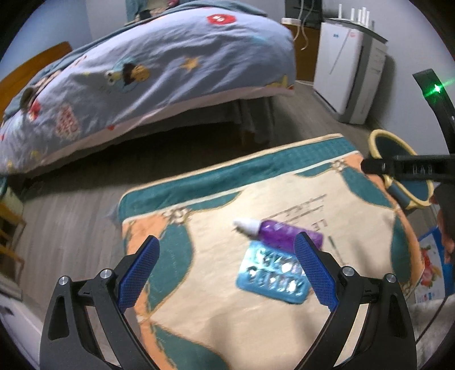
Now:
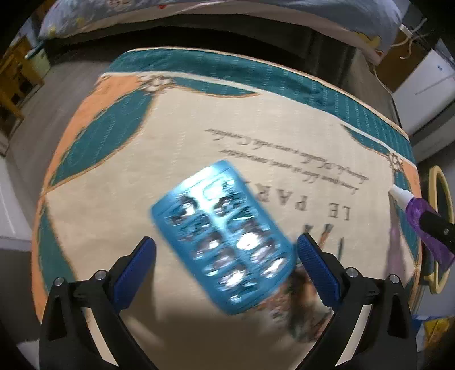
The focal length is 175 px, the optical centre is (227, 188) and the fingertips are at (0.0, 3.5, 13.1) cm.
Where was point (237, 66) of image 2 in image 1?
[221, 180]
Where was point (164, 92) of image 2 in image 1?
[190, 219]
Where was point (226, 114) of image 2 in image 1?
[235, 215]
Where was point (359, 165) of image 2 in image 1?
[316, 191]
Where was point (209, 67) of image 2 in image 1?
[205, 189]
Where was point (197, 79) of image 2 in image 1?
[202, 200]
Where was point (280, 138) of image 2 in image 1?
[269, 211]
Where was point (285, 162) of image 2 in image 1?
[279, 222]
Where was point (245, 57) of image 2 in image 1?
[219, 167]
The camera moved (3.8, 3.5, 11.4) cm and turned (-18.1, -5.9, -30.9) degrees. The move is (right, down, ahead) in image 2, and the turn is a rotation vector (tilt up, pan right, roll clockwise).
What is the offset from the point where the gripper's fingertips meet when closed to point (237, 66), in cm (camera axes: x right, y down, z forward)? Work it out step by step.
In image 1: (221, 180)
Lens distortion: too large to triangulate
Depth by eye ≈ 15.7 cm
Right of the camera ≈ 1.1 cm
Down from the camera ≈ -13.2 cm
From the fingertips = (right, down, depth) − fingertips = (1.1, -13.2, 15.7) − (0.0, 3.5, 13.1) = (1.1, -16.7, 2.6) cm
Between the fingers? no
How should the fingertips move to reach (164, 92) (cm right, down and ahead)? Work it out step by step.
In image 1: (190, 219)
Lens distortion: too large to triangulate
Depth by eye ≈ 14.9 cm
Right of the camera ≈ -6.3 cm
Down from the camera ≈ -9.6 cm
From the fingertips = (right, down, depth) − fingertips = (-6.3, -9.6, 14.9) − (0.0, 3.5, 13.1) = (-6.3, -13.1, 1.8) cm
Between the fingers? no
